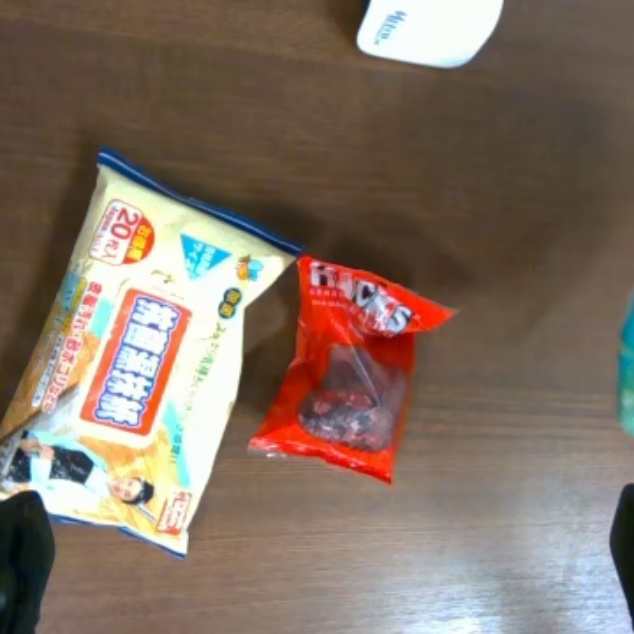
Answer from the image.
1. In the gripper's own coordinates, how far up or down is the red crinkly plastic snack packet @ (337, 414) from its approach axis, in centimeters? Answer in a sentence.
Shift 14.1 centimeters down.
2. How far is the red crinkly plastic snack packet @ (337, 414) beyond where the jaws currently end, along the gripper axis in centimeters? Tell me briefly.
About 22.7 centimeters.
